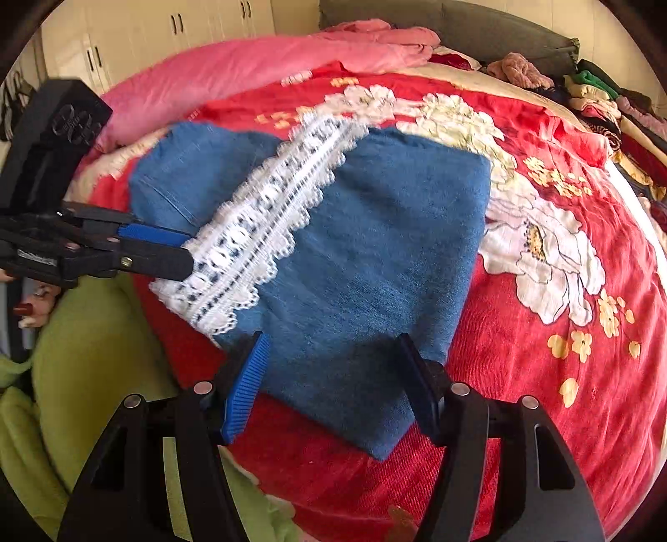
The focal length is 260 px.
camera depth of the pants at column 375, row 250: 6 inches.
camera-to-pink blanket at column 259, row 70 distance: 19 inches.
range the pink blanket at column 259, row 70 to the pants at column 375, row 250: 25 inches.
